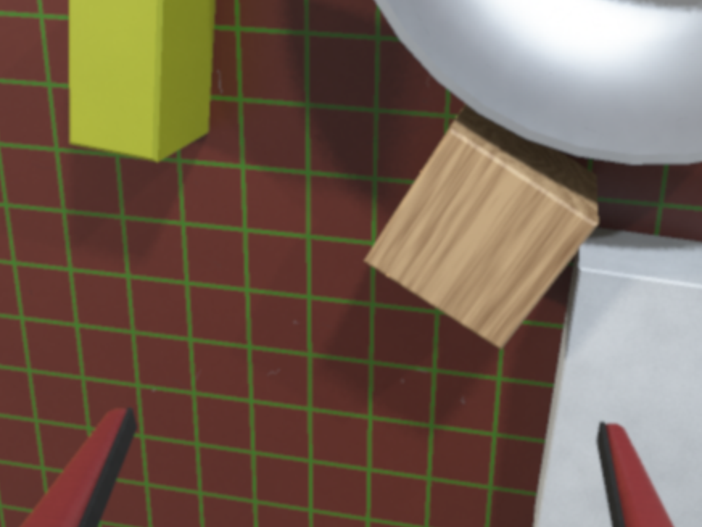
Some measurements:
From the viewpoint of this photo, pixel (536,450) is 362 mm away.
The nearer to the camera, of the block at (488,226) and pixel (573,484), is the block at (488,226).
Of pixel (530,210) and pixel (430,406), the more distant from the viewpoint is pixel (430,406).
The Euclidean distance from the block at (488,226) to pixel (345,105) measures 86 mm.
